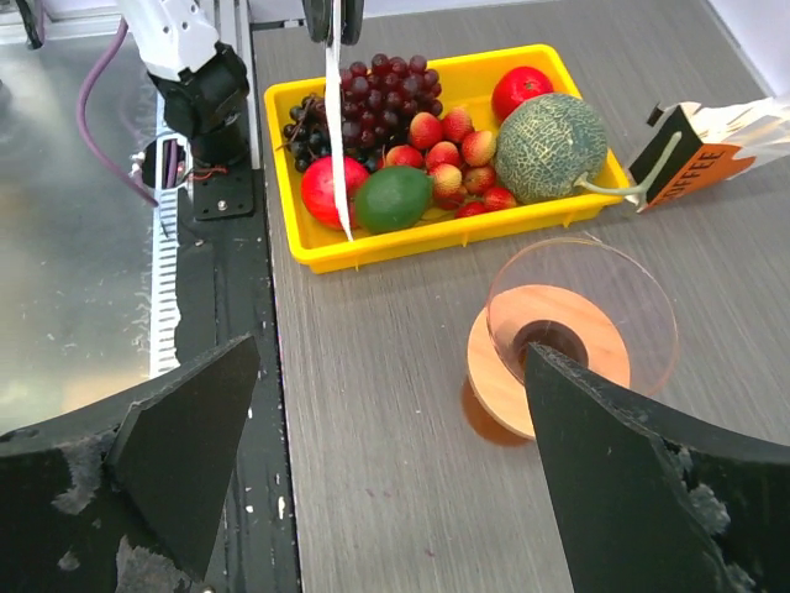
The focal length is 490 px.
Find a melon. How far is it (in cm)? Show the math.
Pixel: (552, 147)
Opposite edges: (582, 101), (590, 191)
Apparent span = sqrt((590 - 582)**2 + (191 - 101)**2) = 90 px
Actual span ~ 9.1 cm
Distance = focal length * actual span / apparent span = 490 * 9.1 / 90 = 49.5 cm
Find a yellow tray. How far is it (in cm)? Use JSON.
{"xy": [467, 77], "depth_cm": 61.7}
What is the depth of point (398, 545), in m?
0.426
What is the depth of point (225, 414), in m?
0.126
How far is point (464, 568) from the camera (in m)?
0.419
